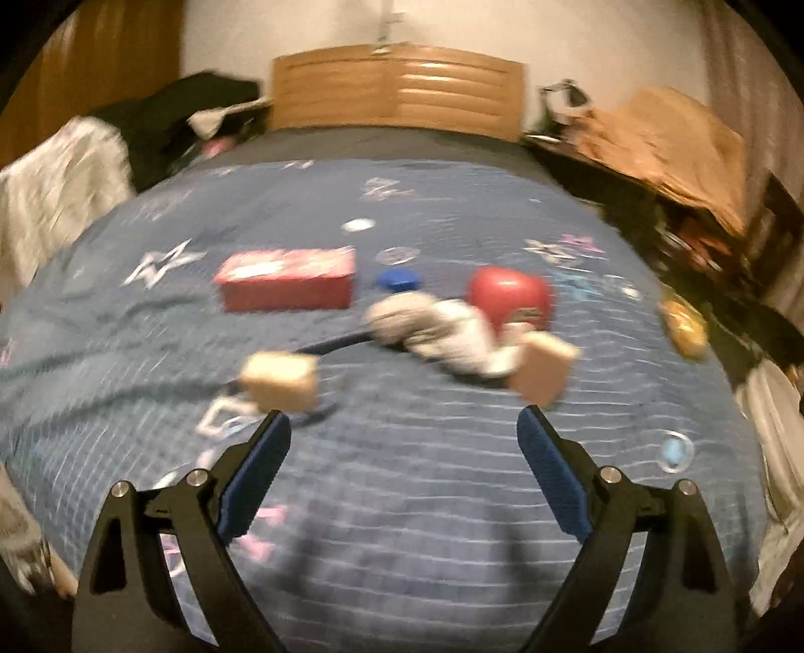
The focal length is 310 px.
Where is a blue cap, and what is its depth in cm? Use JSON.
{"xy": [397, 280], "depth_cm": 31.2}
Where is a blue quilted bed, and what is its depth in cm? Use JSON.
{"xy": [402, 502], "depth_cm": 15.8}
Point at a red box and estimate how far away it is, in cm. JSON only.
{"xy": [286, 281], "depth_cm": 26.7}
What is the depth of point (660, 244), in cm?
81.5
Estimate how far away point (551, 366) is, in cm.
20.2
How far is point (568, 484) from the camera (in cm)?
7.0
